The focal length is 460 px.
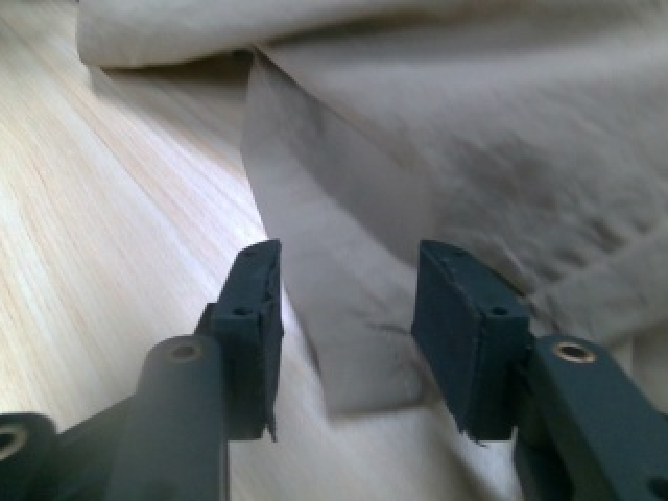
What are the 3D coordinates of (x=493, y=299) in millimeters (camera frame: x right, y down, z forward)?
(26, 8, 76)

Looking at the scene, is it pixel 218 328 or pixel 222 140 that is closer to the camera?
pixel 218 328

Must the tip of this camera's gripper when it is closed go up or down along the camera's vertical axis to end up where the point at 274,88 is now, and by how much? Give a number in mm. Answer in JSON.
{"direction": "up", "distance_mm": 66}

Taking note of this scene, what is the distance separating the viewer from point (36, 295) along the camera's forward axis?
5.30 inches

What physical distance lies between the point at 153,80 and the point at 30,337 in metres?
0.12

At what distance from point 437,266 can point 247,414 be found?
44 mm

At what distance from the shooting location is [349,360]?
95mm

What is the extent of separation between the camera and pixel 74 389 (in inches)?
4.66

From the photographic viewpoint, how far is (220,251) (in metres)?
0.14

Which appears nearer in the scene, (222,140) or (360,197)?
(360,197)

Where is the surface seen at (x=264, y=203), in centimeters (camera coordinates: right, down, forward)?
(-2.2, -1.5, 14.0)

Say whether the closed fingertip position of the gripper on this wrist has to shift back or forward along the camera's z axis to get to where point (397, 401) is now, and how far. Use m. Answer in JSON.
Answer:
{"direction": "back", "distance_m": 0.023}

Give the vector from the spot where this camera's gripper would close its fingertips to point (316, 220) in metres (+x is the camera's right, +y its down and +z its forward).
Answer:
(-0.008, -0.015, 0.016)

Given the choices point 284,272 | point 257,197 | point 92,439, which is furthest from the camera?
point 257,197

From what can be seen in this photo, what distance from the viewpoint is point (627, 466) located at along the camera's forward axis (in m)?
0.05

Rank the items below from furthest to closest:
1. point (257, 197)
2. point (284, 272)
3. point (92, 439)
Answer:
point (257, 197) > point (284, 272) > point (92, 439)

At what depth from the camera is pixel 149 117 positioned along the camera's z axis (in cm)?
17.5

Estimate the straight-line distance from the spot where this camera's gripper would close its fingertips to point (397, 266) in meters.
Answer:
0.01

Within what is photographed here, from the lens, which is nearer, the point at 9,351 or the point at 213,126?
the point at 9,351

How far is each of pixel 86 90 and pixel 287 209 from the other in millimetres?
119

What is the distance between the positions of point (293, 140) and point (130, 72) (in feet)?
0.32

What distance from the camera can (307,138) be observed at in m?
0.15

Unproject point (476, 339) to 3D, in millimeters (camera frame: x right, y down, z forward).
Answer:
(22, 14, 72)

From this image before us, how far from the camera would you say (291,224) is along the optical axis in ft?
0.43

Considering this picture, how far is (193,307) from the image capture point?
0.13 meters

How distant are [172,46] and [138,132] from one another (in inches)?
1.60

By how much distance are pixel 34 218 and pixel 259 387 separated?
0.12 m
